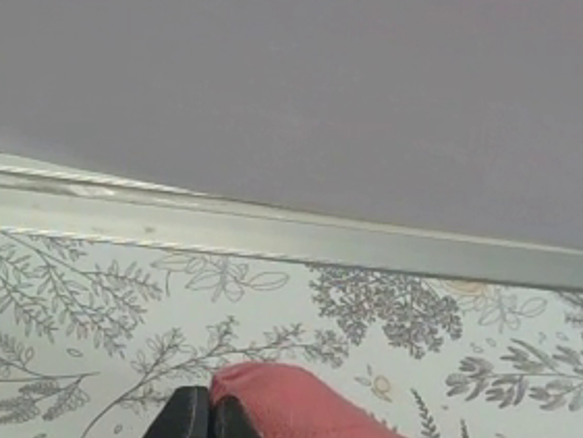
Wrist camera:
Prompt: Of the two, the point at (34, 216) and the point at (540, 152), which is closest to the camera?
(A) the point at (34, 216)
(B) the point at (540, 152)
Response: A

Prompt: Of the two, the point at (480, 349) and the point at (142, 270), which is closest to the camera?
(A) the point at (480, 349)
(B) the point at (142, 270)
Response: B

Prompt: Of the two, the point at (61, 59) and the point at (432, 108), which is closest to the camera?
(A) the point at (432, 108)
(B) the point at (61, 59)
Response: B

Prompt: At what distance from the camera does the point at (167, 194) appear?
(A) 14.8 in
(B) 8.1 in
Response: A

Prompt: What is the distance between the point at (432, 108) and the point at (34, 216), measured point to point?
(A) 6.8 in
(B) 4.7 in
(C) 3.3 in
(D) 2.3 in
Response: A

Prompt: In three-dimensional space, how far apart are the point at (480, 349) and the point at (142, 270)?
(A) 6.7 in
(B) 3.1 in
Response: A

